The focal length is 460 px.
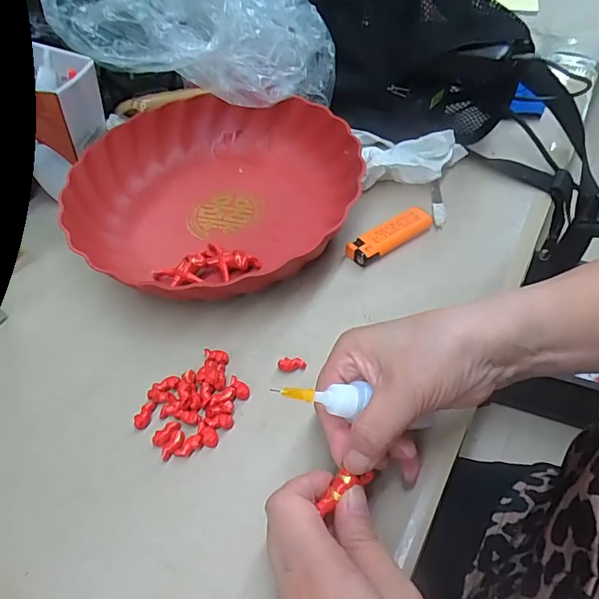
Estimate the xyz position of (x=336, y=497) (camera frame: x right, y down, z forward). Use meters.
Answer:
(0.019, 0.100, 0.232)

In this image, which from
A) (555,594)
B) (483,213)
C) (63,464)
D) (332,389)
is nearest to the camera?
(555,594)

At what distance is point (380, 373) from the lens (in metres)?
0.242

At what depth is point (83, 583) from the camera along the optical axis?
0.240 meters

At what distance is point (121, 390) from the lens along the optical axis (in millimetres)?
312

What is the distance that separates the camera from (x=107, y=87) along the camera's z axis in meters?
0.522

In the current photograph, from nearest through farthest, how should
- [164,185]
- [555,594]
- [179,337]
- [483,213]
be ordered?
[555,594] < [179,337] < [483,213] < [164,185]

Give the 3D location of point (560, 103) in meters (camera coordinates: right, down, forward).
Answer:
(0.258, -0.194, 0.455)

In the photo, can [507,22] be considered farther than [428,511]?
Yes

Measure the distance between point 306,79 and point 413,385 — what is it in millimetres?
363

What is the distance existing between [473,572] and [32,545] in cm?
30.2

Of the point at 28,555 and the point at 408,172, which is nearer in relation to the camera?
the point at 28,555

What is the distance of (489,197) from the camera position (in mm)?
426

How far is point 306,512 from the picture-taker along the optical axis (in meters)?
0.208

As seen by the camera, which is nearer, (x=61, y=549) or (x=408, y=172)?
(x=61, y=549)

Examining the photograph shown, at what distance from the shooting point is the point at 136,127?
1.475 ft

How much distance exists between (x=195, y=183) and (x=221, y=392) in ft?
0.795

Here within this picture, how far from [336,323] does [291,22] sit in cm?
30.9

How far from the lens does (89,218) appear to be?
15.66 inches

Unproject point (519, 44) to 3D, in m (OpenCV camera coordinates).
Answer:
(0.199, -0.231, 0.416)

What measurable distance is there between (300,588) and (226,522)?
0.253 feet

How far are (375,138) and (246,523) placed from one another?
0.381 metres

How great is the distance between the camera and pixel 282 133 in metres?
0.453
